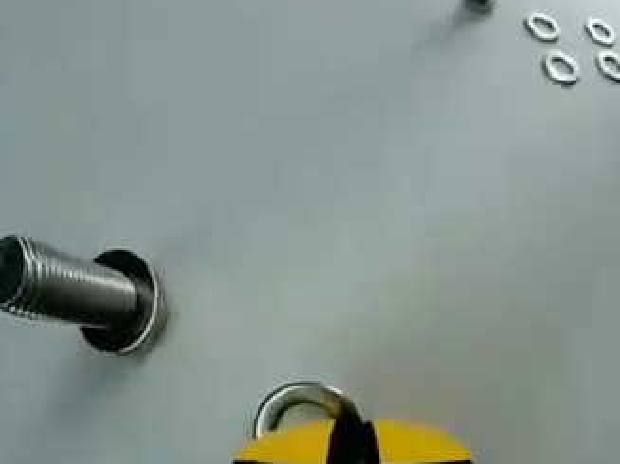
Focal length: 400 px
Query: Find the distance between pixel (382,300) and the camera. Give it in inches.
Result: About 5.0 inches
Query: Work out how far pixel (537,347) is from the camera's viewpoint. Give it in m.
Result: About 0.117 metres
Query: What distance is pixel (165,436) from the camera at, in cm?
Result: About 12.2 centimetres
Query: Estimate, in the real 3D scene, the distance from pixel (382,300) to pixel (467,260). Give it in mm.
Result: About 32 millimetres
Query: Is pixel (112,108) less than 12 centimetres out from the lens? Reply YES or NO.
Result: NO
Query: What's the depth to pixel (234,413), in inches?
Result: About 4.8 inches
